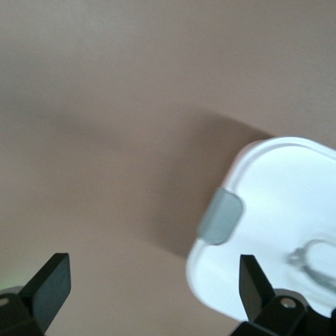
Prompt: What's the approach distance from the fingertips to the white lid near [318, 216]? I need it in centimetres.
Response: approx. 15.5 centimetres

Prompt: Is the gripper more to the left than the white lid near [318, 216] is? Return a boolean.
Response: true

